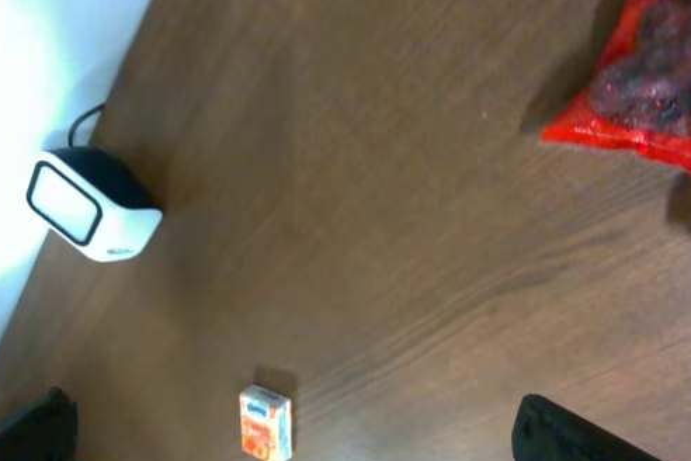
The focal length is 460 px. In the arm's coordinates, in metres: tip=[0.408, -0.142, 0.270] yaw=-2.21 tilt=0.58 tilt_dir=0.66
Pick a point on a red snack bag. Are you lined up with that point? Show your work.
Red snack bag: pixel (660, 107)
Where the gripper would land: (507, 207)
Offset right in the image: about 0.070 m
Offset up in the image: about 0.066 m
Image right, in the arm's axes = (cos(yaw), sin(yaw)) = (cos(-2.21), sin(-2.21)) = (-0.597, -0.803)
Image up, in the arm's axes = (-sin(yaw), cos(yaw)) = (0.803, -0.597)
Move = offset right * image right + offset up * image up = 0.070 * (-0.597, -0.803) + 0.066 * (0.803, -0.597) = (0.011, -0.096) m
Target = tip + move = (0.408, -0.142) + (0.011, -0.096) = (0.419, -0.238) m
Length of the move = sqrt(0.011^2 + (-0.096)^2) = 0.097 m
Lined up (within 0.02 m)? 0.097 >= 0.02, so no
